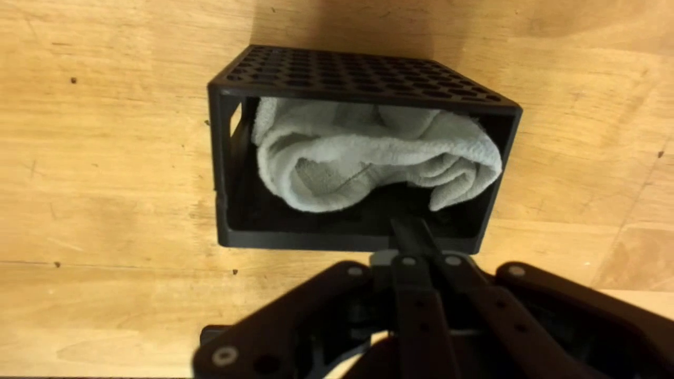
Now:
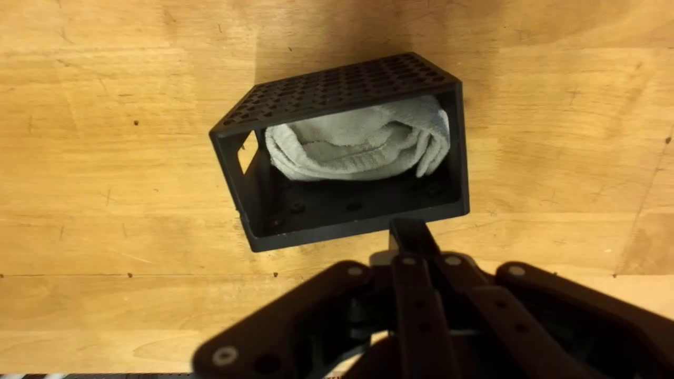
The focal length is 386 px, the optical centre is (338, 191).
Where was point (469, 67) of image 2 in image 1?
[474, 54]
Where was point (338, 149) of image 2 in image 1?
moved
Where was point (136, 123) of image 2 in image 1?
[73, 81]
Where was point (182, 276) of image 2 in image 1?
[123, 269]
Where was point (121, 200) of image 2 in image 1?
[50, 174]
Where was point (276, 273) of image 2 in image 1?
[235, 271]
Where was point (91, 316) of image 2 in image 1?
[6, 310]
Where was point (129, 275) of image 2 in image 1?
[57, 264]
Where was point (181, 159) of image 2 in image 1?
[130, 131]
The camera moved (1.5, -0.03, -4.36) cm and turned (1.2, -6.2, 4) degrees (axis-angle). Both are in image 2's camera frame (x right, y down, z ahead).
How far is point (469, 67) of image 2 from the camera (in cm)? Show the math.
Match in image 1: (474, 54)
Lens distortion: small
Corrected for the turn = (474, 54) rotated by (-1.2, 6.2, -4) degrees = (512, 46)
Parallax in x = 512 - 469 = 43 px
Pixels from centre = 512 - 338 = 174 px
Depth = (focal length * move right - pixels from centre * move ahead) / parallax = (386 * 1.5 - 174 * (-4.36)) / 43 = (579 - (-758.64)) / 43 = 1337.64 / 43 = 31.1 cm
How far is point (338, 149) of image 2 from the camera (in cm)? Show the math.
Match in image 1: it moved, so can't triangulate
Estimated depth: about 28.4 cm
